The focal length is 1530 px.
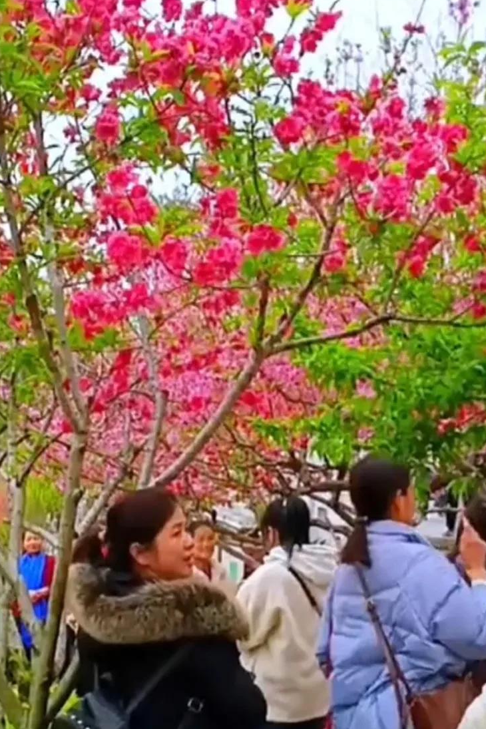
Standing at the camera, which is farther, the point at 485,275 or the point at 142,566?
the point at 485,275

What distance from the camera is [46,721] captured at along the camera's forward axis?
4162 millimetres

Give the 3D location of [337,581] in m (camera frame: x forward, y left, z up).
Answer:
(4.67, -0.29, -0.67)

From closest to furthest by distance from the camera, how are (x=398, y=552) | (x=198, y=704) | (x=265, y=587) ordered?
(x=198, y=704) → (x=398, y=552) → (x=265, y=587)

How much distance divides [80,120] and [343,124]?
0.78 m

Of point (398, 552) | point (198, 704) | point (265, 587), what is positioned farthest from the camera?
point (265, 587)

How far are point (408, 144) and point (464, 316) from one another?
0.57 meters

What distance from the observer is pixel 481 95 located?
6.26m

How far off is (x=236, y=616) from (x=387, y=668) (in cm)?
90

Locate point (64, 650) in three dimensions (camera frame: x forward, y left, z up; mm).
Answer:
(4951, 580, -932)

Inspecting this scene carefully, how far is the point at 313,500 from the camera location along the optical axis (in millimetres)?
10855

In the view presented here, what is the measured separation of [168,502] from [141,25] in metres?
1.35

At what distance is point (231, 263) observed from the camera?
4419 millimetres

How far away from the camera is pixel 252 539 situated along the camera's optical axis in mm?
9805

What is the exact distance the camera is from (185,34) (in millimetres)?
4239

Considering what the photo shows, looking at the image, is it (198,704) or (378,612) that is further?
(378,612)

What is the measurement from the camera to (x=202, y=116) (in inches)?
168

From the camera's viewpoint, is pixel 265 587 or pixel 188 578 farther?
pixel 265 587

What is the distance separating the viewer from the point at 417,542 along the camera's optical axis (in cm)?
451

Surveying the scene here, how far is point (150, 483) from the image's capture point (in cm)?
466

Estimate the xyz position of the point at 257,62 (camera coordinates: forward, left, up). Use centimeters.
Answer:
(435, -4, 85)

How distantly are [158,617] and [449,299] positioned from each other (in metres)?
1.79

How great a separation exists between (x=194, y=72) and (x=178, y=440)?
218 inches
